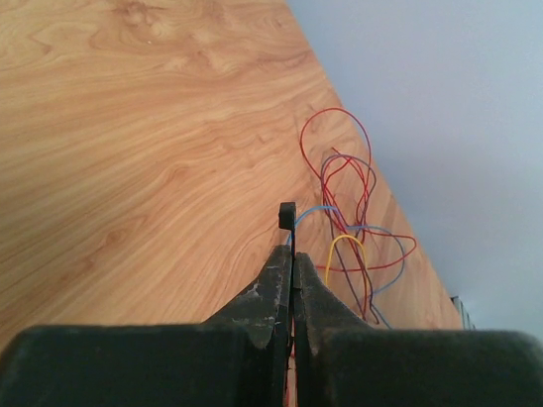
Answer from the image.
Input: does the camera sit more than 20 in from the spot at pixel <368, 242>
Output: No.
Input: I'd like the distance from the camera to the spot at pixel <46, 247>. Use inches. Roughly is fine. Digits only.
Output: 6
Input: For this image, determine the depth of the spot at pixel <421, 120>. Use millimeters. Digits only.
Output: 618
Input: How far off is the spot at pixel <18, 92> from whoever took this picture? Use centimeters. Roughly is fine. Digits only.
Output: 17
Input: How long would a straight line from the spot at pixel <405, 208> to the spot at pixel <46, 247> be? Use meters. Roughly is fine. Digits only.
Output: 0.63
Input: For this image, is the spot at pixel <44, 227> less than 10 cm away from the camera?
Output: No.
